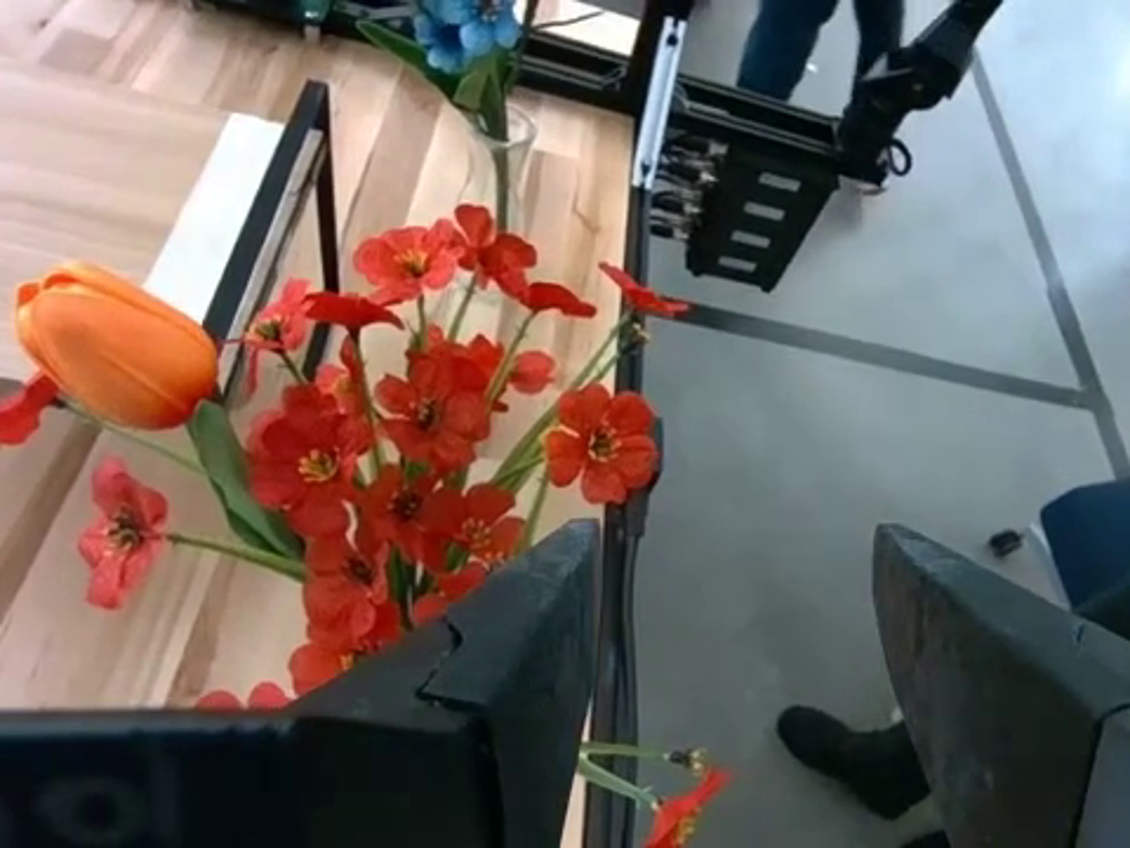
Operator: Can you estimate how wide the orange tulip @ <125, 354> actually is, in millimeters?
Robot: 30 mm
